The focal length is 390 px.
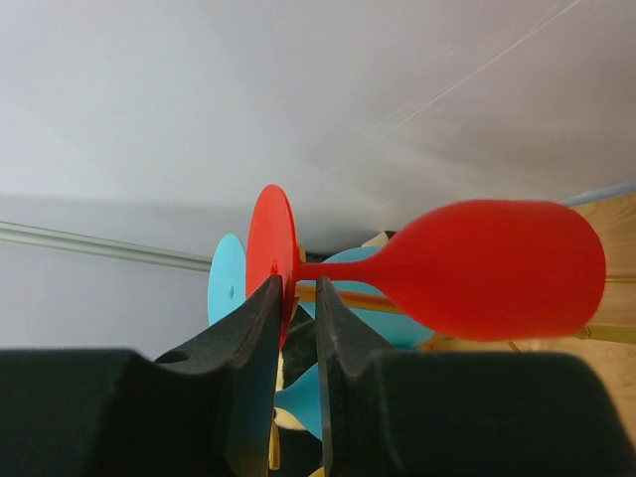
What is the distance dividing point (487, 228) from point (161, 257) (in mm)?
774

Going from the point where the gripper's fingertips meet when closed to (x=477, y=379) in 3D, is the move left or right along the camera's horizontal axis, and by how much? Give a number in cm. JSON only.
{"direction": "right", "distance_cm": 2.0}

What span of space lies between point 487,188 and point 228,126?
0.260 meters

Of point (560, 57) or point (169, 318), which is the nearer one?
point (560, 57)

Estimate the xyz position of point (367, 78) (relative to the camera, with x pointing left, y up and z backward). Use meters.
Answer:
(-0.034, 0.102, -0.248)

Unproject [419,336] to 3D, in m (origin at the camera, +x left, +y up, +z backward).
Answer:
(-0.082, -0.078, -0.301)

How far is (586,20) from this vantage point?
0.630 feet

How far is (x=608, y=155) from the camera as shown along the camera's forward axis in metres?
0.310

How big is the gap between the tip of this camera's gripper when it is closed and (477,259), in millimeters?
84

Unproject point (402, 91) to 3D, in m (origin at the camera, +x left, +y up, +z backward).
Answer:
(-0.059, 0.097, -0.259)

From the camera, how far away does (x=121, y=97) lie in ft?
0.973

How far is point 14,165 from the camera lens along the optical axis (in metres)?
0.451

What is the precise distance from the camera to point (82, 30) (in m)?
0.233

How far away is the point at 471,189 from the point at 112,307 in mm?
724

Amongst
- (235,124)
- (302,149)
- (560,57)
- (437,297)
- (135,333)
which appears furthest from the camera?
(135,333)

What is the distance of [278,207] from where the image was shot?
172 millimetres

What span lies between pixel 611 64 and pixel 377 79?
5.21 inches

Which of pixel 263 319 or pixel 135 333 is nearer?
pixel 263 319

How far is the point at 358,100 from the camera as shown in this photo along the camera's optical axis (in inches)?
10.69

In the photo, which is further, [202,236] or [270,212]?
[202,236]

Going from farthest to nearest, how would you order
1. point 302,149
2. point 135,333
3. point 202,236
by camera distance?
point 135,333
point 202,236
point 302,149

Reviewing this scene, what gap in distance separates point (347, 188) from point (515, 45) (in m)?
0.230

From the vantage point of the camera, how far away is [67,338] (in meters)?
0.744

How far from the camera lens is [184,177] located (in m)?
0.436

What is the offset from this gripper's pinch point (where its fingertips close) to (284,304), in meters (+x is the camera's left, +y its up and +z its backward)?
(0.005, -0.007, 0.000)

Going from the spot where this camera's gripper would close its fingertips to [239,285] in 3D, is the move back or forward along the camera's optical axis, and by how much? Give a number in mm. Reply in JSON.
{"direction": "forward", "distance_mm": 101}

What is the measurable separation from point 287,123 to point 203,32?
99 millimetres
